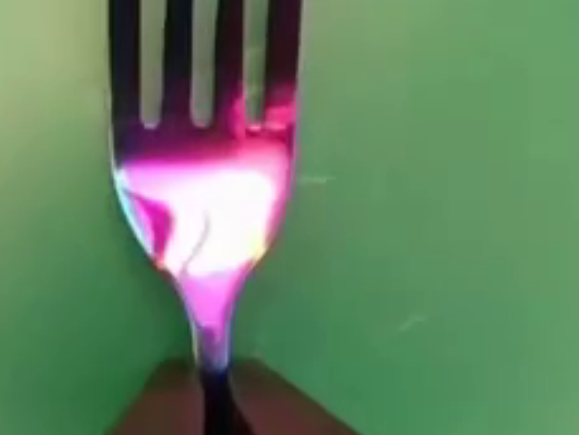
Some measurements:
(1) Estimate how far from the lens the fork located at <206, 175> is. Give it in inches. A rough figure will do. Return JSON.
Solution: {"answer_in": 4}
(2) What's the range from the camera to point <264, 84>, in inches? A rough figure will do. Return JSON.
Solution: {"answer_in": 4}
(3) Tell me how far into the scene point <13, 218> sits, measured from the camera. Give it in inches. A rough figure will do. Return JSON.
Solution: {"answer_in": 4}
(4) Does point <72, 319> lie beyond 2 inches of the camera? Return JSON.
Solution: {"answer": true}
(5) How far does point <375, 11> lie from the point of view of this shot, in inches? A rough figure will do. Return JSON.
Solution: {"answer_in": 4}
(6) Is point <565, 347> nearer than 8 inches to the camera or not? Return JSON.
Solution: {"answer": true}
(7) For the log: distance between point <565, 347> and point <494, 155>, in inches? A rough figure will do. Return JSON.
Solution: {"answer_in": 1}
